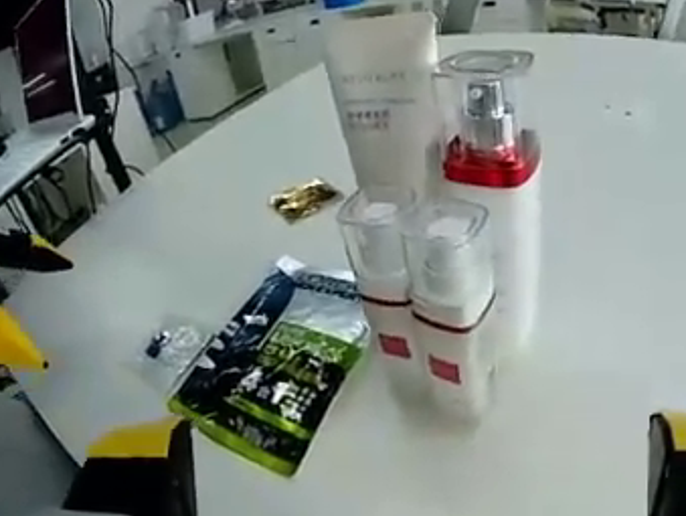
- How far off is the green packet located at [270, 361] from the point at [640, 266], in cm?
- About 26.3 centimetres
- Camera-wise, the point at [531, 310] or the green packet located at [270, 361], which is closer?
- The point at [531, 310]
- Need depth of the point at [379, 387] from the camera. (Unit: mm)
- About 238 millimetres
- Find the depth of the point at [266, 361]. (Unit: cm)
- About 27.2 centimetres
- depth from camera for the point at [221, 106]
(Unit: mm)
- About 3552 millimetres
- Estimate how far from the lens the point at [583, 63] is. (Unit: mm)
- About 621 millimetres
